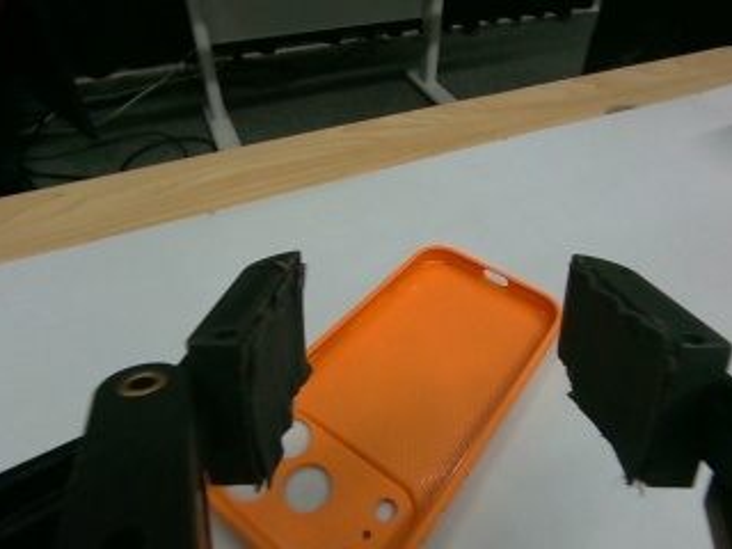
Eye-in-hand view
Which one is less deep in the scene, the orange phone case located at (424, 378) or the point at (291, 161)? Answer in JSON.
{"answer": "orange phone case located at (424, 378)"}
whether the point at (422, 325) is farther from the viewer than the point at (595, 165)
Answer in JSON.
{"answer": false}
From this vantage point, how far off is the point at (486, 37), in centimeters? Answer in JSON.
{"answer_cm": 222.8}
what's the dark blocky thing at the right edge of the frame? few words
a gripper finger
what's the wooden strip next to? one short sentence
The wooden strip runs along the far edge of the white surface.
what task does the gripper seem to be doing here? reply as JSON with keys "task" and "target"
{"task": "likely grasping or releasing", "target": "orange phone case"}
